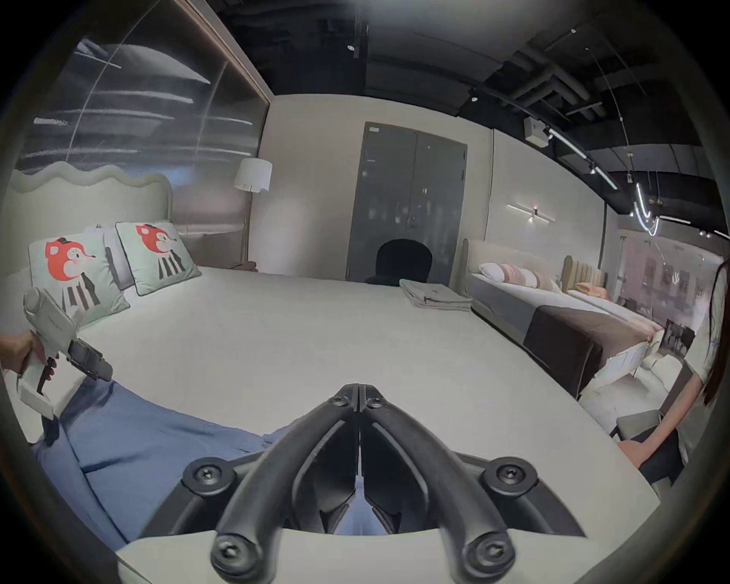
the point at (476, 302) camera distance: 2.4 m
spatial distance the point at (370, 216) to the point at (476, 302): 1.7 m
distance between the point at (208, 190) and the point at (246, 212): 0.8 m
farther from viewpoint the point at (262, 417) vs the point at (301, 162): the point at (301, 162)
the point at (246, 212) vs the point at (208, 190) farther: the point at (246, 212)
